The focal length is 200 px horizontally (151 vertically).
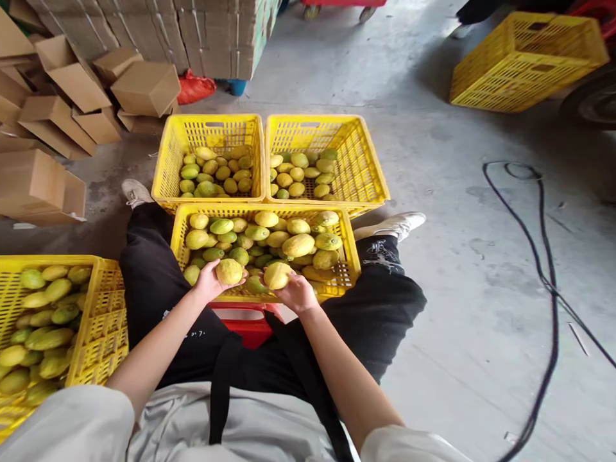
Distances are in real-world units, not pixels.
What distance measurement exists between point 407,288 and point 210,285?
420mm

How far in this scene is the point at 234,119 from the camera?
0.692m

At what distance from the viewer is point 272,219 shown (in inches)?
22.86

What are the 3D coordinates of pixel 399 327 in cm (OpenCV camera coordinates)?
(15.4, 24.1, 47.5)

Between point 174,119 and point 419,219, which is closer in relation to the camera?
point 174,119

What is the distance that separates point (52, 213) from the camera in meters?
0.453

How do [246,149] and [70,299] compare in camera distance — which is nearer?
[70,299]

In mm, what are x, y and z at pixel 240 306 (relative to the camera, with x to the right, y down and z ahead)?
(-202, 318, 598)

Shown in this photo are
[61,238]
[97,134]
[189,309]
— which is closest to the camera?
[189,309]

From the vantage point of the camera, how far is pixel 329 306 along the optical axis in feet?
1.556

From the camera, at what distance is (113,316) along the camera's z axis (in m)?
0.427

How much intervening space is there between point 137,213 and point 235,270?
491 millimetres

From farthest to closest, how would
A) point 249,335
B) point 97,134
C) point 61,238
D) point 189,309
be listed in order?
point 97,134 → point 61,238 → point 249,335 → point 189,309

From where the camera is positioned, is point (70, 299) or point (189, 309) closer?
point (189, 309)

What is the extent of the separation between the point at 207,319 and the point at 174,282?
12.2 cm

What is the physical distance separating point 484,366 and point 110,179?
170.4 cm

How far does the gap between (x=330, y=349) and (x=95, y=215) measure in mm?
1014

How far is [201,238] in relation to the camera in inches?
20.92

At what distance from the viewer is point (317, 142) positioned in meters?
0.912

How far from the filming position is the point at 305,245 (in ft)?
1.866

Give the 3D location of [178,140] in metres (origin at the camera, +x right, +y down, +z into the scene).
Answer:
(-0.500, -0.493, 0.677)

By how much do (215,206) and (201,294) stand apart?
0.331 metres

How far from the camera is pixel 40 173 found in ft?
1.278
